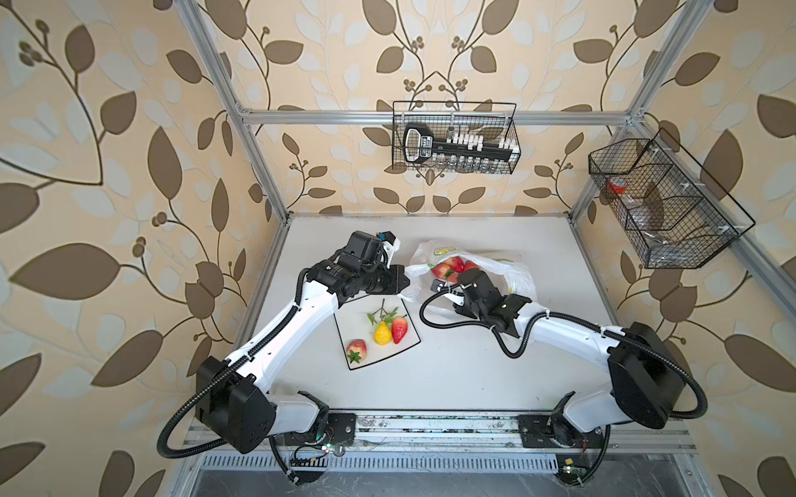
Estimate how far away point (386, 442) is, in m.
0.742
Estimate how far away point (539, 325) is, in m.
0.563
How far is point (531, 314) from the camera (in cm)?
58.6
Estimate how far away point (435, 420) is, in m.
0.771
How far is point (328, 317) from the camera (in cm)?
53.4
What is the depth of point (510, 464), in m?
0.710
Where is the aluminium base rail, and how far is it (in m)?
(382, 442), 0.740 m
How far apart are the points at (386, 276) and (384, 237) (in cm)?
9.7
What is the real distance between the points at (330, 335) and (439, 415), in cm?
37.5
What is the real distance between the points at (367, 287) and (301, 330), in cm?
19.7
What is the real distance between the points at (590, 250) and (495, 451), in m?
0.816
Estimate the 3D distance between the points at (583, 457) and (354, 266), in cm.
69.8
